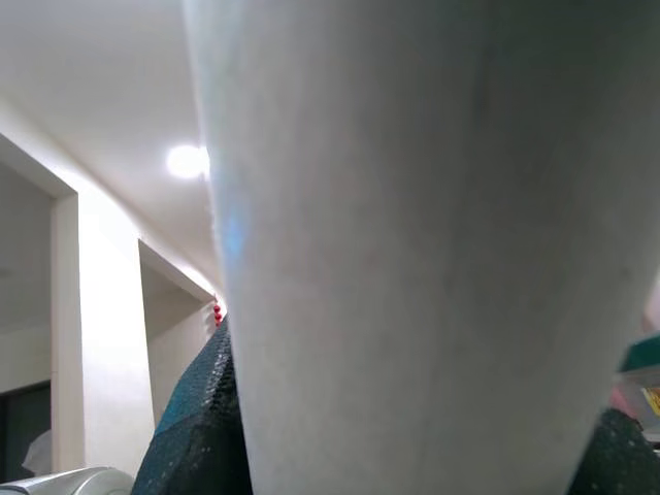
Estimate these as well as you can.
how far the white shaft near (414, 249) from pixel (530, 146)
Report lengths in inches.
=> roughly 0.8 in
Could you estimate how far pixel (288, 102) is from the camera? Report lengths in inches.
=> roughly 2.4 in
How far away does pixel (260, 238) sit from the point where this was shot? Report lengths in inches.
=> roughly 2.4 in
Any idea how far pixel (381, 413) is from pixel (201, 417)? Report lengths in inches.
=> roughly 1.1 in
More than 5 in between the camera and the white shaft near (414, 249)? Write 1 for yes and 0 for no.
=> 0
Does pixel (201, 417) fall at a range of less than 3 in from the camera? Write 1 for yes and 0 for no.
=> 1
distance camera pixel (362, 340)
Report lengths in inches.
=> roughly 2.1 in
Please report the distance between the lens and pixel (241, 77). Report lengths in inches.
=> roughly 2.5 in
